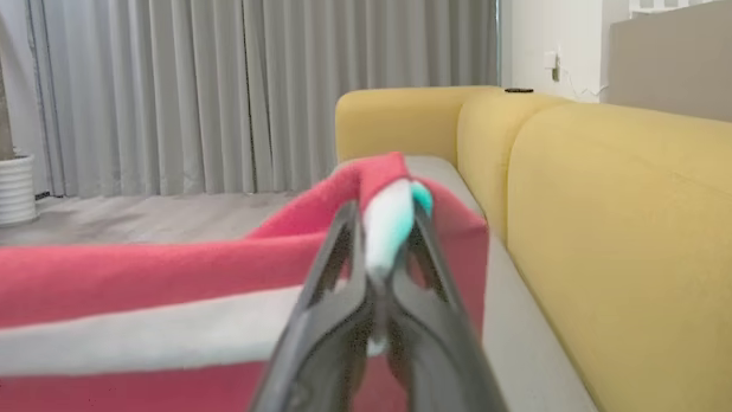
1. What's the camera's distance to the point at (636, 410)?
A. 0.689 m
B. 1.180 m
A
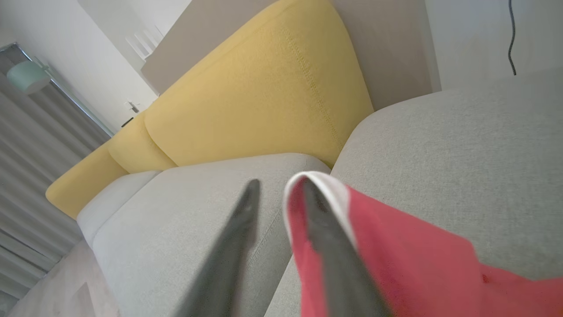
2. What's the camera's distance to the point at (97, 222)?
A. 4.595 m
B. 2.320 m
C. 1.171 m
C
